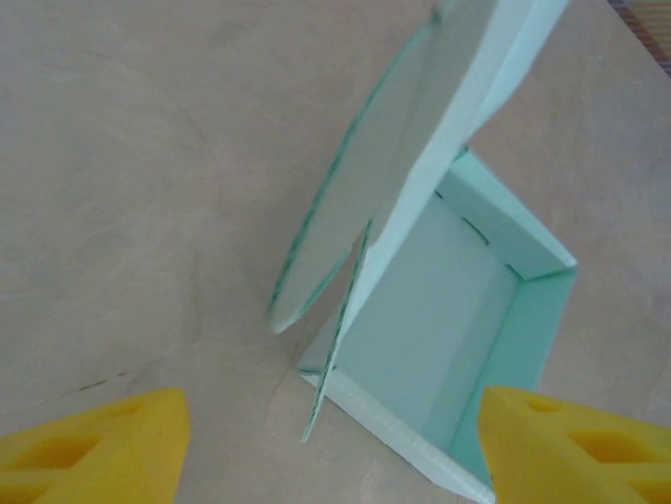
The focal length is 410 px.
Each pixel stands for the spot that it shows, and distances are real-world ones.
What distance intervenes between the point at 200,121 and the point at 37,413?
147 mm

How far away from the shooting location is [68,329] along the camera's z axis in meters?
0.164

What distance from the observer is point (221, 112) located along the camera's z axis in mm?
218

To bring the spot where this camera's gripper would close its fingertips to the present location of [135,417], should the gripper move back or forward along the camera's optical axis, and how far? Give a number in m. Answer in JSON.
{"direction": "back", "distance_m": 0.018}

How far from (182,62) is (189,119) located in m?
0.033

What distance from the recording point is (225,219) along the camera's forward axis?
0.670ft

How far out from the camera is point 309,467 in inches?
7.57

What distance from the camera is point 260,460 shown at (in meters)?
0.184

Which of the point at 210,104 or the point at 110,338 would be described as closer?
the point at 110,338

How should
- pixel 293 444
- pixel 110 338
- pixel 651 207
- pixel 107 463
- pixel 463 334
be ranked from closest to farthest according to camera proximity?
pixel 107 463, pixel 110 338, pixel 293 444, pixel 463 334, pixel 651 207

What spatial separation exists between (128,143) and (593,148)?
1.255ft

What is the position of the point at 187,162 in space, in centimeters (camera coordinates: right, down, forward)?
(-7.0, -4.5, 20.3)

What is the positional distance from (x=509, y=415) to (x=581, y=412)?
1.2cm

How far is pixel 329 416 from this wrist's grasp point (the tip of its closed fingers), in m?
0.119

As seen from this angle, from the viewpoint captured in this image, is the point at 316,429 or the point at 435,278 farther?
the point at 435,278

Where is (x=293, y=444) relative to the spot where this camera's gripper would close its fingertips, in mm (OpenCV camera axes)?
(-18, 54, 99)

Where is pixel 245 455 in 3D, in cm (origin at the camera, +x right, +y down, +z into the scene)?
(-3.7, 8.9, 18.2)

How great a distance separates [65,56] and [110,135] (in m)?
0.043

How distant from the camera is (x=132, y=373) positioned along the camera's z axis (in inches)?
6.70

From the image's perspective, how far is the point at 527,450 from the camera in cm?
7.2

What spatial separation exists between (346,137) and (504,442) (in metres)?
0.200

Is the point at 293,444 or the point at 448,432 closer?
the point at 293,444

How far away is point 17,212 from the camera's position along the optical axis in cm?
16.6

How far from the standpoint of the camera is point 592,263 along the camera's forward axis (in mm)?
328

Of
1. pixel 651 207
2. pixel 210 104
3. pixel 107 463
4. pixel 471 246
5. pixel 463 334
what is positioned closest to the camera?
pixel 107 463

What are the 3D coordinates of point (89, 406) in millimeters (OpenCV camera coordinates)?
(-95, 61, 161)

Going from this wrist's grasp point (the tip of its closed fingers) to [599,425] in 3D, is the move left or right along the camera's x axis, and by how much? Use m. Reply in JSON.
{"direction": "right", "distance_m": 0.046}
